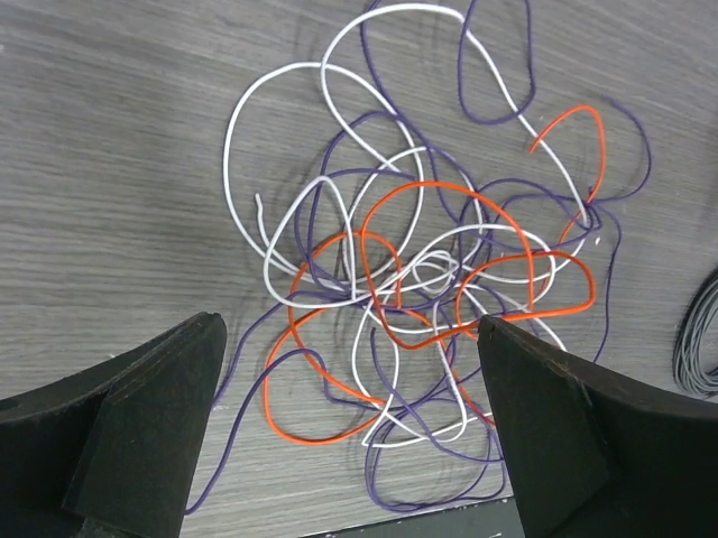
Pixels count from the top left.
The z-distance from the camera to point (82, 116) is 6.1 inches.
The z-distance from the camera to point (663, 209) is 12.1 inches.
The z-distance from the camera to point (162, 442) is 4.0 inches.
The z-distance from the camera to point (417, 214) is 8.8 inches.
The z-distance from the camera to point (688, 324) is 13.8 inches.
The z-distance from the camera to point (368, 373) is 9.3 inches.
